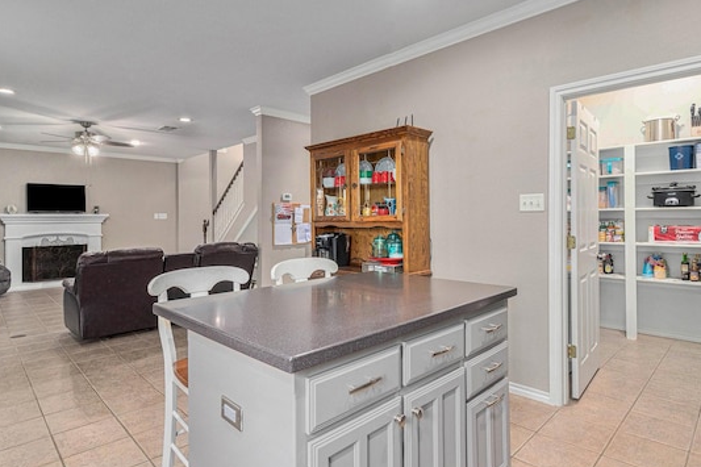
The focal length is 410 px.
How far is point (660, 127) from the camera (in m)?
4.062
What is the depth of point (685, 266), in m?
4.047
